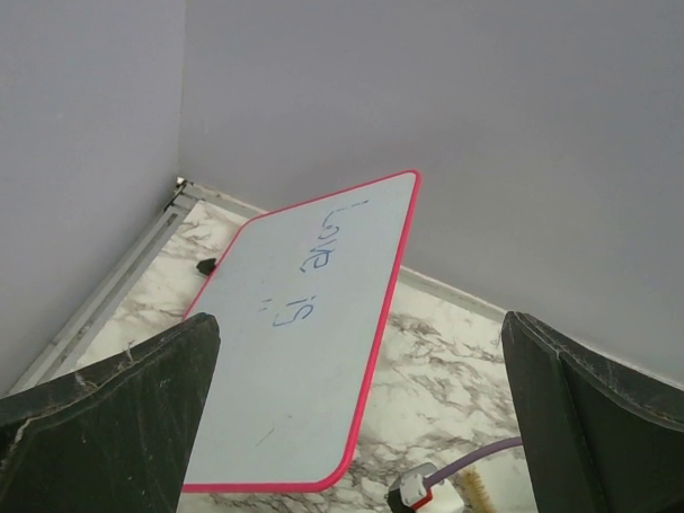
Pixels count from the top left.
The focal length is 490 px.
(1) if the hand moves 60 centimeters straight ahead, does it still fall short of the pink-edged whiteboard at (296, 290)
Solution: no
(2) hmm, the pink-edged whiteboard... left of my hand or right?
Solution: Left, judging by the image.
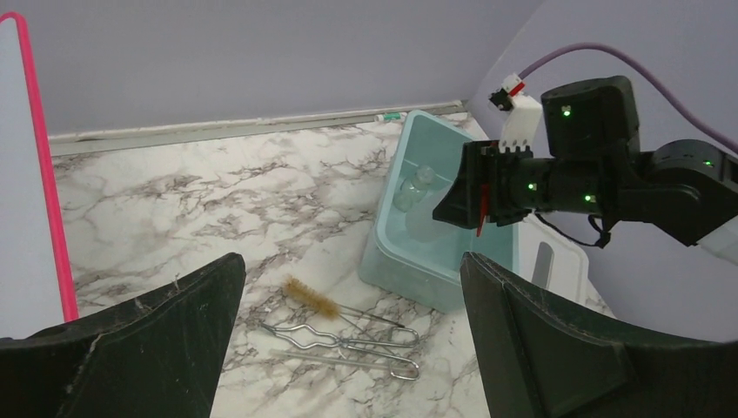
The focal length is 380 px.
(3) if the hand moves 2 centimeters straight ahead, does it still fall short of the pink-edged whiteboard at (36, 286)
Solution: yes
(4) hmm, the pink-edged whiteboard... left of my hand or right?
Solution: Left, judging by the image.
